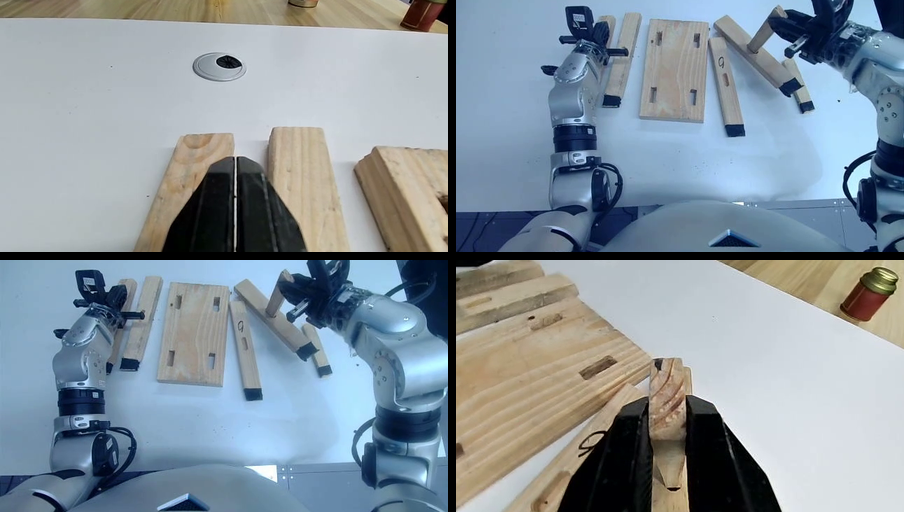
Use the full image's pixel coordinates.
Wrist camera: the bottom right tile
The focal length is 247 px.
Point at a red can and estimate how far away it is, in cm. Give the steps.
Pixel: (865, 293)
Opposite edges: (857, 282), (882, 304)
Apparent size = sqrt((882 - 857)**2 + (304 - 282)**2) = 33 px
Actual size ~ 5.1 cm
Distance from the camera = focal length * actual size / apparent size = 247 * 5.1 / 33 = 38.2 cm
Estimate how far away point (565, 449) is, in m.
0.20
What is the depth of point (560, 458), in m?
0.20
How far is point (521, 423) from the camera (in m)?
0.21
